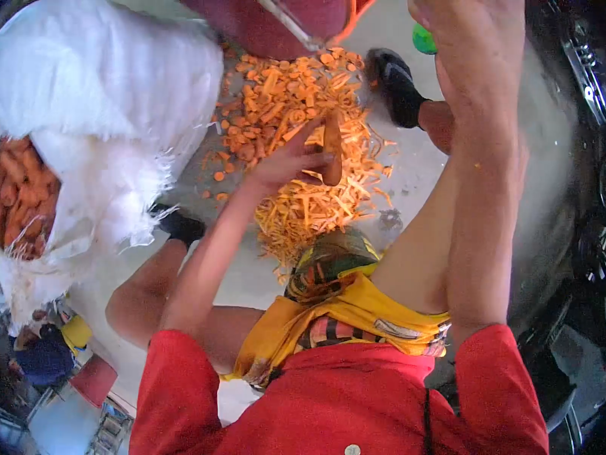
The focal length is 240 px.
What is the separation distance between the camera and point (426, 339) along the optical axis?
311 mm

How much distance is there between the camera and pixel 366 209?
2.376ft

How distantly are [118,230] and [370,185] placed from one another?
2.140 feet

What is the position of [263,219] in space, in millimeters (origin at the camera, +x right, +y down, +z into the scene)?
(-125, -25, 743)

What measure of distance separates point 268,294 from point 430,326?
25.35 inches

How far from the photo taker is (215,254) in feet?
1.022

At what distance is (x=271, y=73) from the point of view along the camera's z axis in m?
0.577

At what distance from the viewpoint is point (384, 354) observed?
0.307 m

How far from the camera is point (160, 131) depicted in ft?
1.045

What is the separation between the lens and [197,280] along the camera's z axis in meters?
0.290

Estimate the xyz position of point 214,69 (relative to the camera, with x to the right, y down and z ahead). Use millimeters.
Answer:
(-213, -389, 447)

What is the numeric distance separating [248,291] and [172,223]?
384 millimetres

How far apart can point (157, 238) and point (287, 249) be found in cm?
52.1

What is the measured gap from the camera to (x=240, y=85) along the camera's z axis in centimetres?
59.1

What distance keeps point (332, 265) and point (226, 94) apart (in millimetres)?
578

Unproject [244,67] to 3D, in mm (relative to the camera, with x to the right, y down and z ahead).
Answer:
(-171, -481, 569)

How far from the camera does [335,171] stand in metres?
0.363
